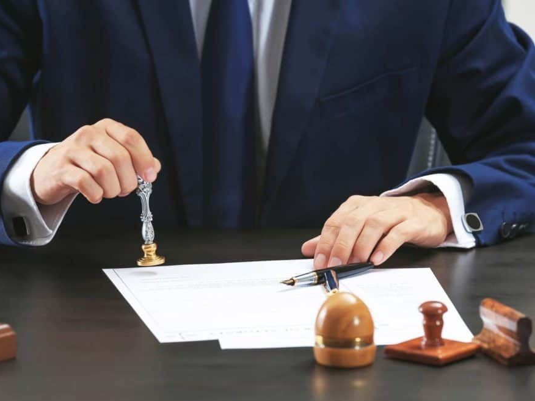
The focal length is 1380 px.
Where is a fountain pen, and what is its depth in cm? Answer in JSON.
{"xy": [329, 275], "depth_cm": 144.8}
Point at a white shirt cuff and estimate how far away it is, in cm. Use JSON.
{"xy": [27, 203], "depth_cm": 168.7}
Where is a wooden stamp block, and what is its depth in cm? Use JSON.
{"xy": [431, 341], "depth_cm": 123.6}
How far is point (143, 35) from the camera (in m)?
2.009
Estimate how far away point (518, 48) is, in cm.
211.9
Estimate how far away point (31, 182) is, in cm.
168.6
